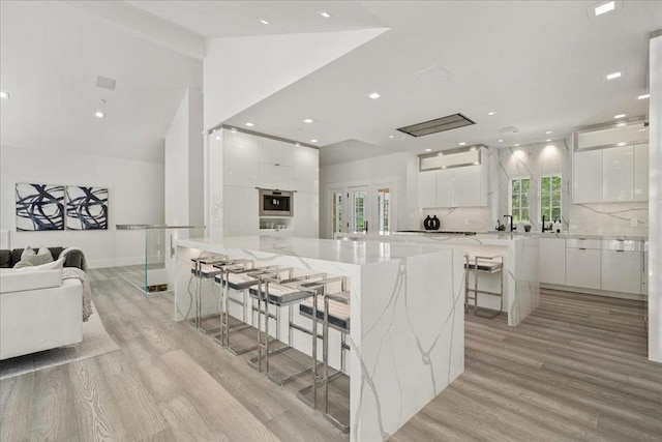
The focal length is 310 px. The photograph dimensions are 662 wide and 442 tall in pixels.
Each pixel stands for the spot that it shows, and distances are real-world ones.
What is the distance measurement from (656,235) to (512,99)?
207 cm

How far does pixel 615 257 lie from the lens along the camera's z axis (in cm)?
445

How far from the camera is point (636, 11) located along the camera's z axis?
85.5 inches

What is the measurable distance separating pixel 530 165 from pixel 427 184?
6.23 feet

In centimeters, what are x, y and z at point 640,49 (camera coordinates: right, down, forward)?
(263, -146, 262)

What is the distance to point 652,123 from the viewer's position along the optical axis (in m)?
2.49

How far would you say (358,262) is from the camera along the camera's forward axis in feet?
5.14

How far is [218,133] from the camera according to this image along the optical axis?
16.1 ft

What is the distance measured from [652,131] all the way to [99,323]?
220 inches

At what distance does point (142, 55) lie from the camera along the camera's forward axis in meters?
4.88

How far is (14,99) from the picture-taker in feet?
17.3

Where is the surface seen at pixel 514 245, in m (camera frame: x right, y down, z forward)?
(1.98, 0.27, 3.32)

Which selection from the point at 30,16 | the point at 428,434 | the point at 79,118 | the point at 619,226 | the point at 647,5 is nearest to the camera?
the point at 428,434

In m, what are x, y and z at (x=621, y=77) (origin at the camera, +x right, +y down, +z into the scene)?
(2.93, -1.45, 3.12)

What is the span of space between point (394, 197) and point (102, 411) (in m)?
6.50

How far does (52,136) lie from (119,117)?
5.07 feet

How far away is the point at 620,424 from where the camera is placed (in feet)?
5.69

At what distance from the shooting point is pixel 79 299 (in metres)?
2.67

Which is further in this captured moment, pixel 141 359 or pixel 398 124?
pixel 398 124

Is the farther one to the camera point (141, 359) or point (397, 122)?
point (397, 122)

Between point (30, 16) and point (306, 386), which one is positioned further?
point (30, 16)

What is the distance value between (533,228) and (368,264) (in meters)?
5.60

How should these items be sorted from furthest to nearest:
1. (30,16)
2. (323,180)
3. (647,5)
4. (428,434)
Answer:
(323,180) > (30,16) > (647,5) > (428,434)
